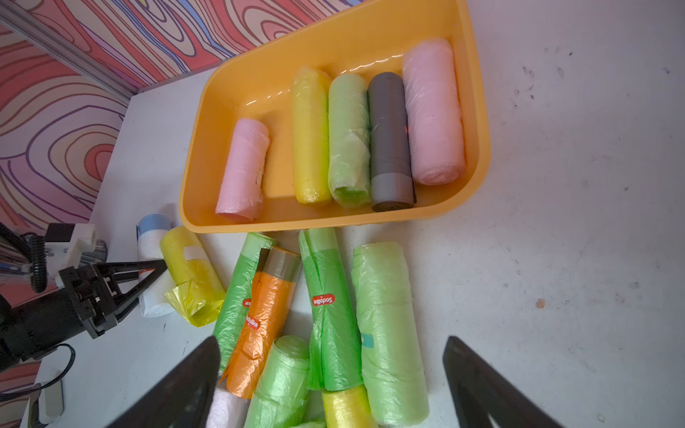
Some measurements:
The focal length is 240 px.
Q1. Suppose the pink roll at (434, 112) is pushed on its right side, camera view. Does it slide toward the yellow plastic trash-bag roll at (196, 297)?
A1. yes

Q2. Viewed in portrait after a clockwise quarter-turn, does the yellow plastic trash-bag roll at (196, 297) lie toward the top or bottom?
A2. top

Q3. If the image is revealed gradually from the bottom up, which of the pink roll at (434, 112) or the green roll at (393, 375) appears last?
A3. the pink roll

Q4. Starting a slow upward pan at the bottom of the picture, which would a viewer see before the other: the green roll at (393, 375) or the yellow plastic trash-bag roll at (196, 297)?
A4. the green roll

